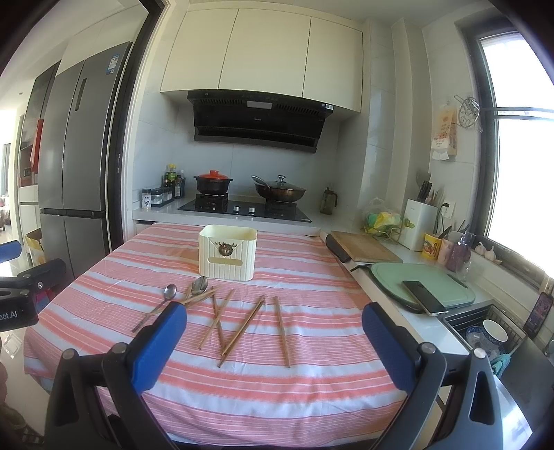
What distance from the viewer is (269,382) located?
287mm

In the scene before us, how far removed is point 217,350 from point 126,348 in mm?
321

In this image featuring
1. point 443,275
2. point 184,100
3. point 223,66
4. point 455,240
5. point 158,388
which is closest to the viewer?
point 158,388

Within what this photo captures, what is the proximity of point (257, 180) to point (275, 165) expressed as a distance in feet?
1.851

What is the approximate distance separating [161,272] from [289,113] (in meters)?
1.224

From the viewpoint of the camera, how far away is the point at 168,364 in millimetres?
282

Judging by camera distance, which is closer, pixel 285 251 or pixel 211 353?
pixel 211 353

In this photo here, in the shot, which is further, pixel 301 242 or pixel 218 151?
pixel 218 151

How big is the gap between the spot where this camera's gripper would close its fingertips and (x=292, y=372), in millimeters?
267

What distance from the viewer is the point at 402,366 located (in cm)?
6.4

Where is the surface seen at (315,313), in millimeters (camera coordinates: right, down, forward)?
(103, 180, 490)

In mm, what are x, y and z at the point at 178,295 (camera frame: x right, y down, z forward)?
(-237, 141, 480)

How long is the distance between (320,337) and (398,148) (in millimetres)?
1125

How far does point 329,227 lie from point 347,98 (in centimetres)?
82.5

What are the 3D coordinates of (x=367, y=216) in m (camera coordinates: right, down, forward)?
(0.518, -0.123, 1.082)

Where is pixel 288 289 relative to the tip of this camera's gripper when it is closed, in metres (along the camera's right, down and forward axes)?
(0.041, 0.105, 0.455)

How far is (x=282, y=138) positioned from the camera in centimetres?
136.9

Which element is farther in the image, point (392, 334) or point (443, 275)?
point (443, 275)

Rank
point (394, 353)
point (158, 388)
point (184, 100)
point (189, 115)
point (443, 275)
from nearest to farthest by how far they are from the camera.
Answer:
point (394, 353), point (158, 388), point (443, 275), point (184, 100), point (189, 115)

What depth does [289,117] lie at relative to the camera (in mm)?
1244

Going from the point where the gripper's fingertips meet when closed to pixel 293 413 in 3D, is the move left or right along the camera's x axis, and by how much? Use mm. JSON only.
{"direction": "right", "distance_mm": 28}

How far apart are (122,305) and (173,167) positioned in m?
1.247

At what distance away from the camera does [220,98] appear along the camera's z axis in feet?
3.343

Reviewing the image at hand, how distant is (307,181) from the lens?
1.571 metres

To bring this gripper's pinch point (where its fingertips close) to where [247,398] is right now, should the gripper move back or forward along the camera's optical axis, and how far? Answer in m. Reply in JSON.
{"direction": "forward", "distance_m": 0.122}

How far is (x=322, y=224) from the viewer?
1181 mm

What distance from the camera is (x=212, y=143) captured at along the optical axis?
4.680 feet
